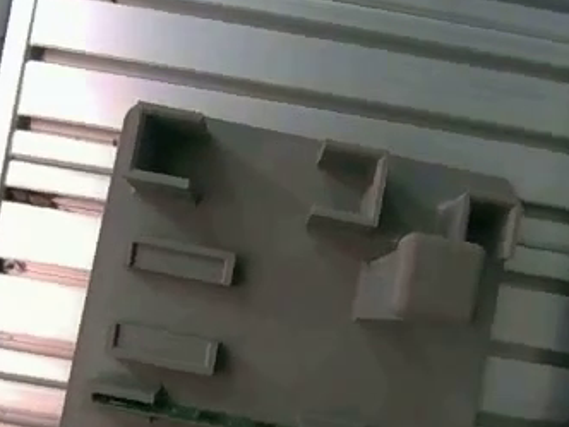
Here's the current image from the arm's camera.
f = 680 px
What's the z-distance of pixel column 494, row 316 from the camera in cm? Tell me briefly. 37.0 centimetres, roughly.
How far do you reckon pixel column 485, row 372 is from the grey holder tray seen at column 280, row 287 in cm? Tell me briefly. Roughly 12.3 centimetres in a straight line.
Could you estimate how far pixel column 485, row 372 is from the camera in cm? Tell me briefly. It's roughly 36.7 centimetres from the lens.
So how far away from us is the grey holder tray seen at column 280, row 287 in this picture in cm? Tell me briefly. Roughly 36.2 centimetres from the viewpoint.
